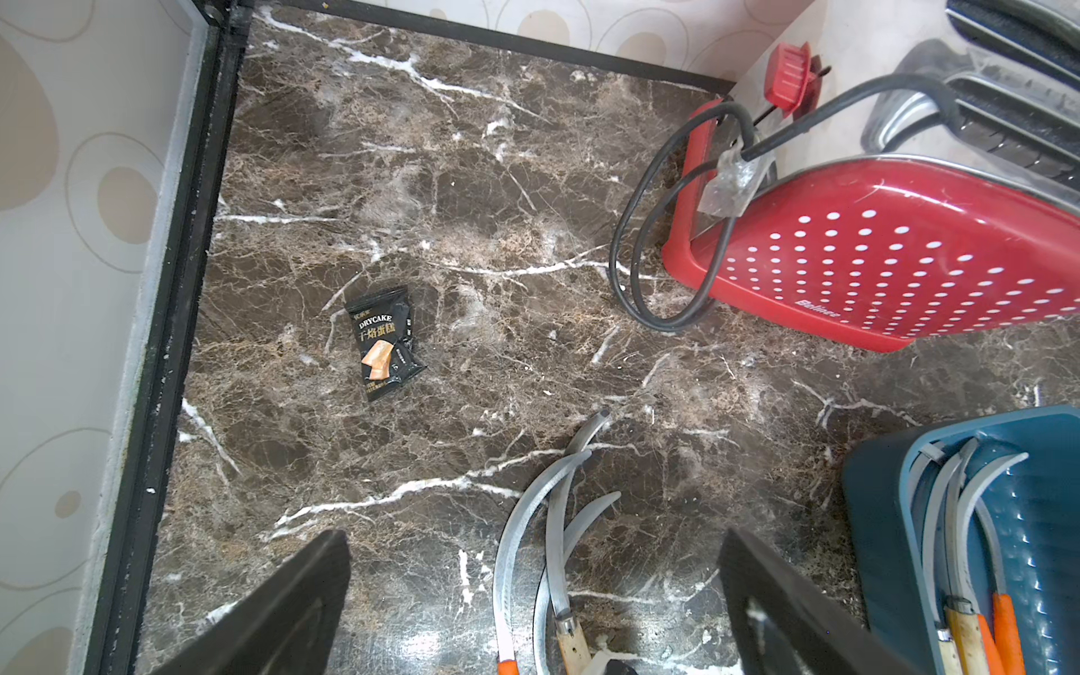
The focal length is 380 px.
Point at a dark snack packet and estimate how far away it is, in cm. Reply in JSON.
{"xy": [380, 313], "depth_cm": 30.8}
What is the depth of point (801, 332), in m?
0.398
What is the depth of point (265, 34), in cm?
34.7
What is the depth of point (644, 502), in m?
0.344
